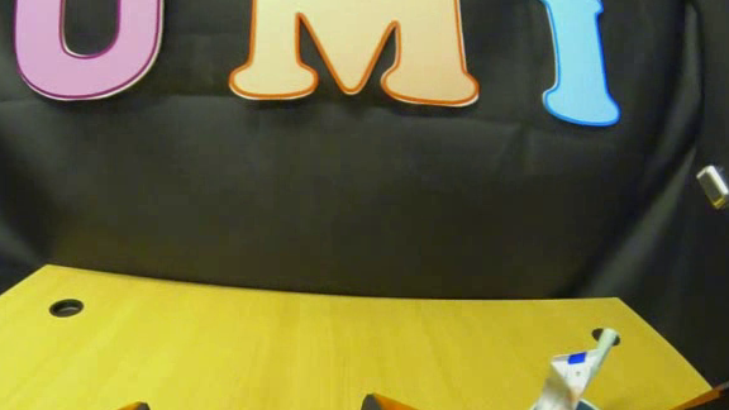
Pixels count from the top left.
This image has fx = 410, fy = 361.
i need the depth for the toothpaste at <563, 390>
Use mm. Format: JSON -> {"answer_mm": 259}
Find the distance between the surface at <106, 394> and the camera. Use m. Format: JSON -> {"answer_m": 0.331}
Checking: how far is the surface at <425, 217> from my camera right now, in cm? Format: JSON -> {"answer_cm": 62.0}
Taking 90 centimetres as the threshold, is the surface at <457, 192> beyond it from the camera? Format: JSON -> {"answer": false}
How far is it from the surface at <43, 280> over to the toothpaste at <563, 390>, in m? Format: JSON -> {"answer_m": 0.761}
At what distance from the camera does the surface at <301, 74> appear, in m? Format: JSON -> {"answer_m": 0.524}
